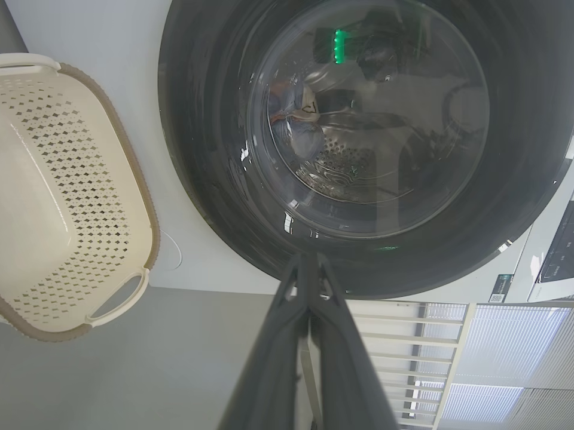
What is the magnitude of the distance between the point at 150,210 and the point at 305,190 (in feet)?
0.808

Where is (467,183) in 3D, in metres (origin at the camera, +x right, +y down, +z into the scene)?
(0.222, -0.038, 0.338)

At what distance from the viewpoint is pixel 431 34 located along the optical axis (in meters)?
0.301

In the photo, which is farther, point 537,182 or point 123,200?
point 123,200

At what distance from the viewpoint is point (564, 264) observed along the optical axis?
15.20 inches

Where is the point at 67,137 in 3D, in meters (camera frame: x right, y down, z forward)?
(-0.309, -0.110, 0.433)

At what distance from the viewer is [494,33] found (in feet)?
0.849

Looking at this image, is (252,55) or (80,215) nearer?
(252,55)

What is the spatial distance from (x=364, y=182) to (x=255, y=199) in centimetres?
15.9

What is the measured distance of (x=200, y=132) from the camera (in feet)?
1.223

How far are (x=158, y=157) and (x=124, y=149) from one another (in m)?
0.045

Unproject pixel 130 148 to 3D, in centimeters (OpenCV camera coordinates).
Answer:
(-22.7, -9.7, 44.5)

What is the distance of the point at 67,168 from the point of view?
0.458m

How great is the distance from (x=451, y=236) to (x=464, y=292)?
148mm

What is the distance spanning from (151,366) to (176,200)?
1.363 feet

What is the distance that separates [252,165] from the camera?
40.4 centimetres

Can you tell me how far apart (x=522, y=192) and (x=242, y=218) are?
1.156 ft

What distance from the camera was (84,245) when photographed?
495mm

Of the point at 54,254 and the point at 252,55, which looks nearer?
the point at 252,55

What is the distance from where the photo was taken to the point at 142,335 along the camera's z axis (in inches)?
25.41

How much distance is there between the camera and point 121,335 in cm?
59.6
